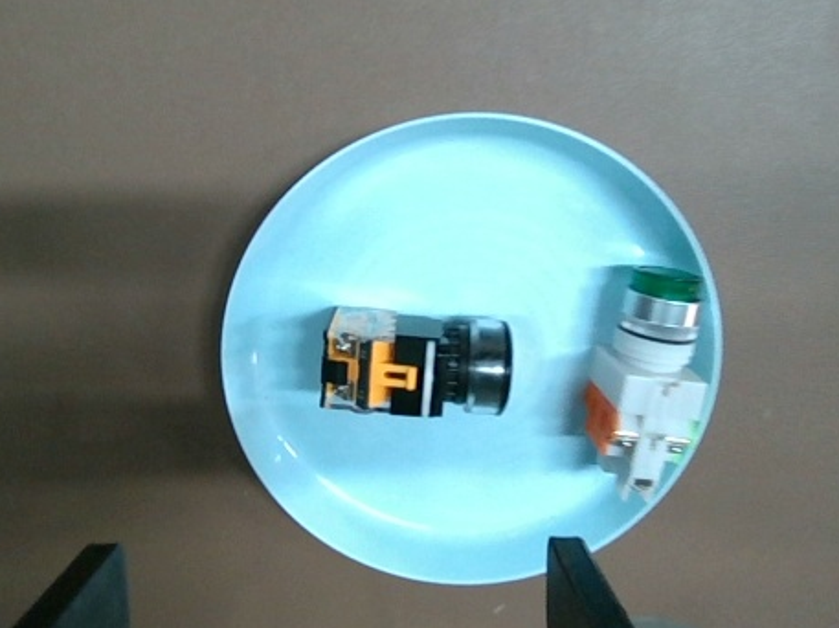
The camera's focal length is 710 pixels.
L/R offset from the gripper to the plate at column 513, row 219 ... Right by 57 millimeters.
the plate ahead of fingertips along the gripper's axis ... 109 millimeters.
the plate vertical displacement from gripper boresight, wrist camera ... Up by 78 millimeters.
